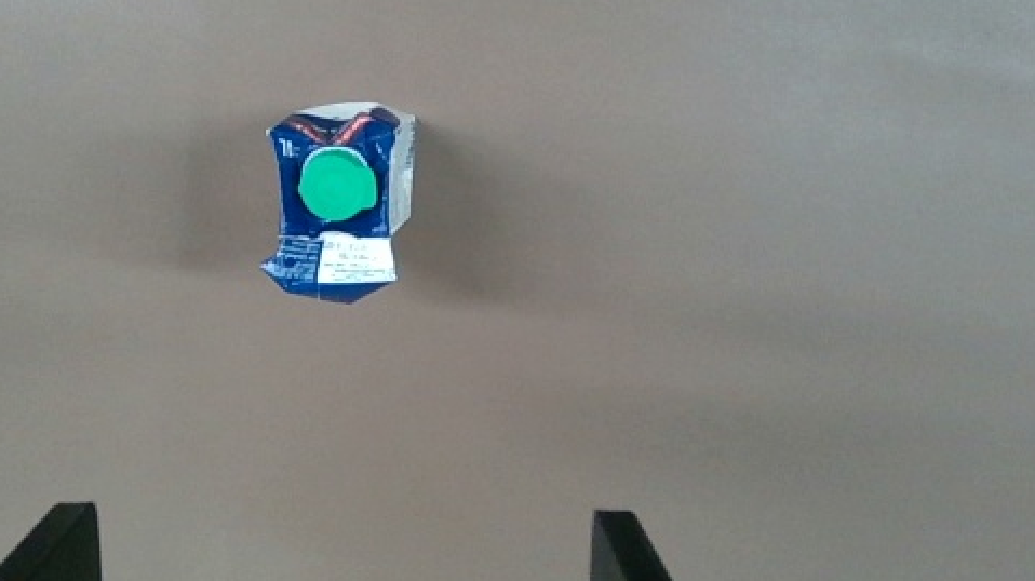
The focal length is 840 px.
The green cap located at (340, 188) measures 0.032 metres across.
